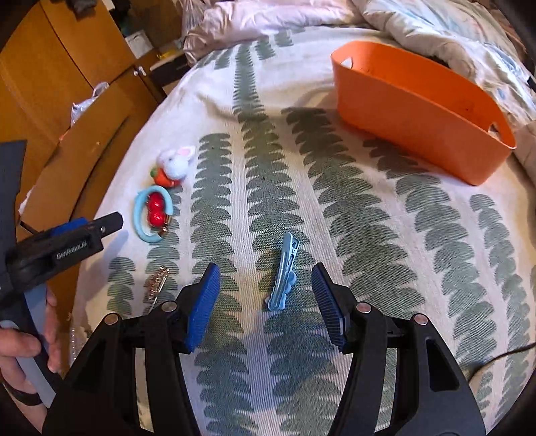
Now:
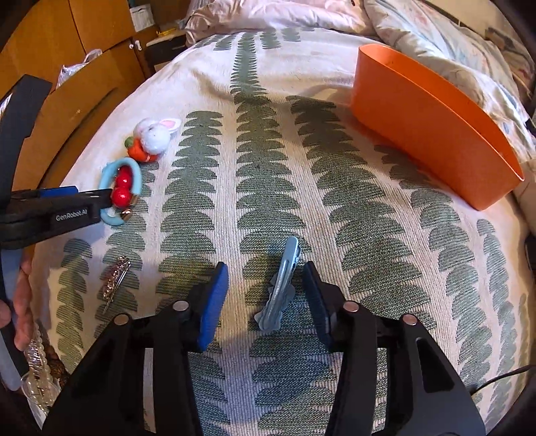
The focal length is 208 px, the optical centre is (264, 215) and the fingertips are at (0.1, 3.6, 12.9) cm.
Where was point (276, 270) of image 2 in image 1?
[280, 261]
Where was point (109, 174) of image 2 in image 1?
[141, 201]
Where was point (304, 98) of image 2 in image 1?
[296, 109]
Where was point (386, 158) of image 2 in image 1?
[374, 152]
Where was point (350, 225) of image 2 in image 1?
[341, 218]
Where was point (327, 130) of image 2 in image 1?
[320, 135]
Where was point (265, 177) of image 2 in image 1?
[270, 187]
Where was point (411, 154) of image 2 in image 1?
[397, 143]
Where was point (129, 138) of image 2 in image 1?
[154, 169]
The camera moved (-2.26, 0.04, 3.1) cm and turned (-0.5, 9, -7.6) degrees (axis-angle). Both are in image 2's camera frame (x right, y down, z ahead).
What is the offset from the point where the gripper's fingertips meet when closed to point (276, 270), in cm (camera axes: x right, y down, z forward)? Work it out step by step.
Same point in image 1: (280, 261)
Lens distortion: small
Without the rotation = (280, 261) rotated by (0.5, -9, 7.6) degrees = (241, 259)
Disparity in x = 241 - 276 = -35 px
Pixels from centre = 241 - 264 = -23 px
Depth = (focal length * move right - pixels from centre * move ahead) / disparity = (208 * (-2.26) - (-23) * 3.1) / (-35) = (-470.08 - (-71.3)) / (-35) = -398.78 / (-35) = 11.4 cm
Right of the camera = (x - centre x) * depth / focal length = (276 - 264) * 11.4 / 208 = 0.7 cm
Down from the camera = (y - centre y) * depth / focal length = (270 - 215) * 11.4 / 208 = 3.0 cm
From the fingertips = (right, down, depth) - fingertips = (0.7, 3.0, 11.4) - (0.1, 3.6, 12.9) = (0.6, -0.6, -1.5) cm
Between the fingers? yes
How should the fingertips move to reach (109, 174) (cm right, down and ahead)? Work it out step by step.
Same point in image 1: (141, 201)
Lens distortion: too large to triangulate
Depth ~ 15.7 cm
Right of the camera ~ -15.0 cm
Down from the camera ~ -3.9 cm
From the fingertips = (right, down, depth) - fingertips = (-15.0, -3.9, 15.7) - (0.1, 3.6, 12.9) = (-15.1, -7.5, 2.8) cm
Between the fingers? no
